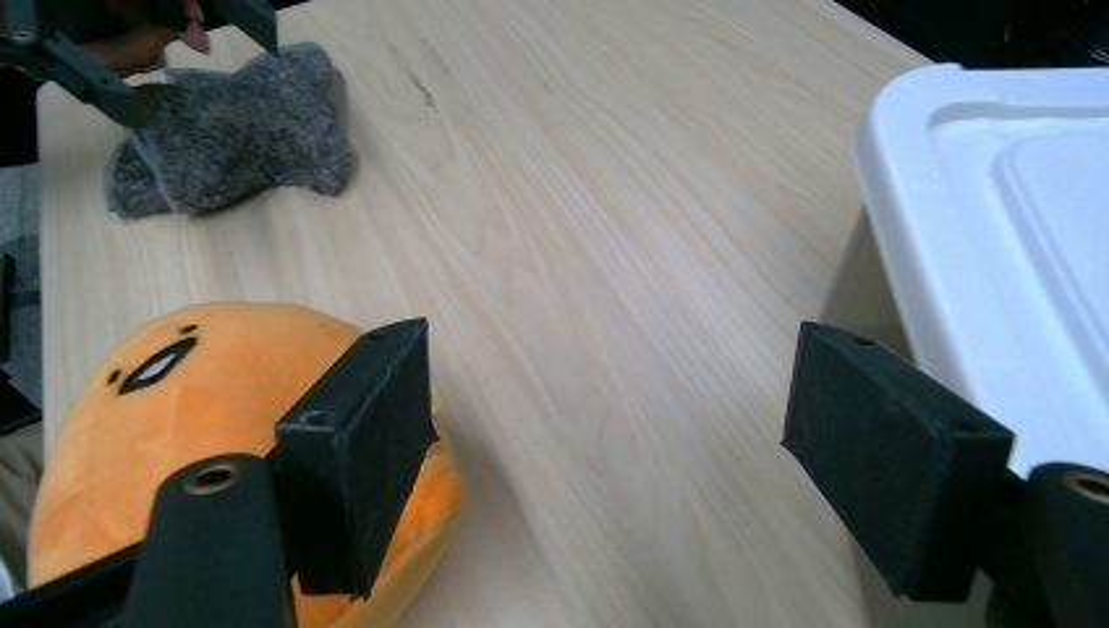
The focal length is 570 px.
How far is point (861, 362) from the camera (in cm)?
8.2
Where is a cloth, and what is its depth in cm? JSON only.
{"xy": [244, 134], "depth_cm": 34.4}
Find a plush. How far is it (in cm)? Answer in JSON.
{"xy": [189, 393], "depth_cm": 17.3}
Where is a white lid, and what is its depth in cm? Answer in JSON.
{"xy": [979, 142], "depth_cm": 18.1}
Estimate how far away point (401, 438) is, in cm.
8.3
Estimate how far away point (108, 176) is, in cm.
34.9
